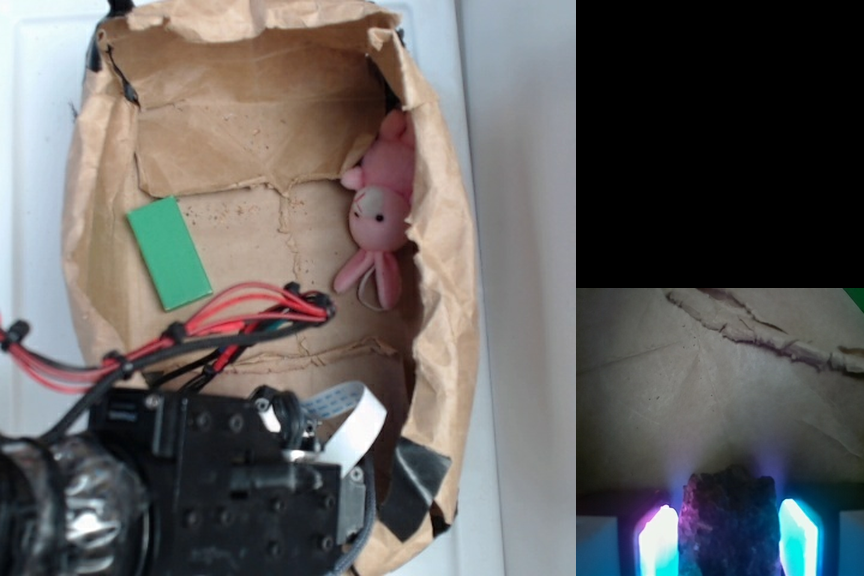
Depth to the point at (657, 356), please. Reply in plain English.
7.5 cm, roughly.
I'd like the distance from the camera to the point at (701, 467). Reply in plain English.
The camera is 8.1 cm from the point at (701, 467).
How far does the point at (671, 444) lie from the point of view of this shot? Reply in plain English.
Estimated at 8.0 cm.
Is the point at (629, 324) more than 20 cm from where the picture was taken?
no
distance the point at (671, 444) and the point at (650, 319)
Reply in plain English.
About 4.9 cm apart.
